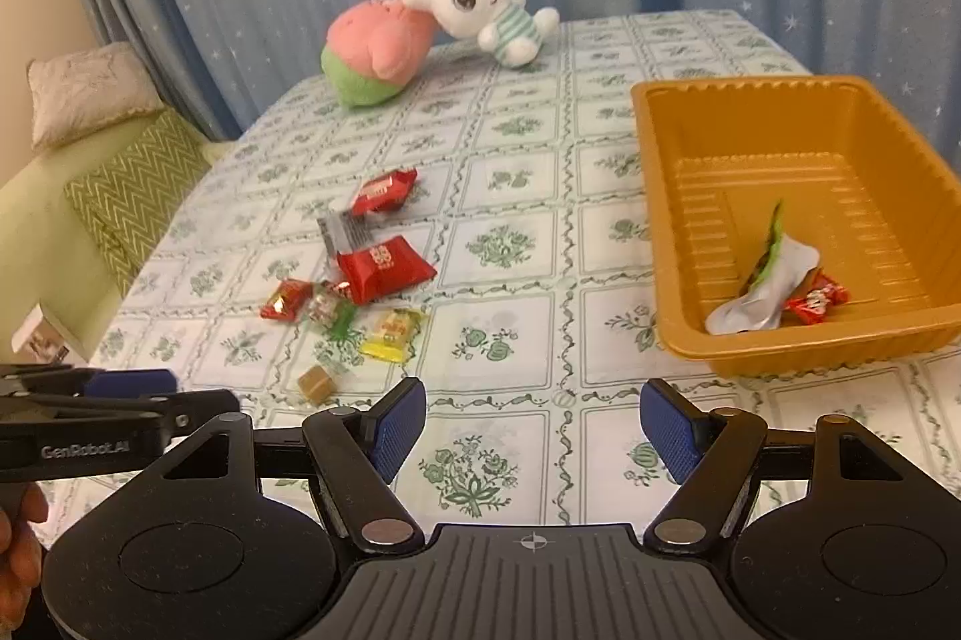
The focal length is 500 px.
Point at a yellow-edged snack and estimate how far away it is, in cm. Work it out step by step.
Position in the image: (391, 338)
Edges: (381, 359), (400, 308)
Apparent size = √((400 - 381)² + (359 - 308)²) = 54 px
Real size ≈ 3.6 cm
Depth = focal length · real size / apparent size = 500 · 3.6 / 54 = 33.3 cm
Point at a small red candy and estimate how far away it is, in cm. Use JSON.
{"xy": [384, 193], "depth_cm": 40.5}
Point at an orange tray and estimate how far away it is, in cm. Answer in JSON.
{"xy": [892, 220], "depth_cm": 29.8}
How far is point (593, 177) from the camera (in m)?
0.411
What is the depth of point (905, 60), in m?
0.648
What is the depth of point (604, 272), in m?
0.330
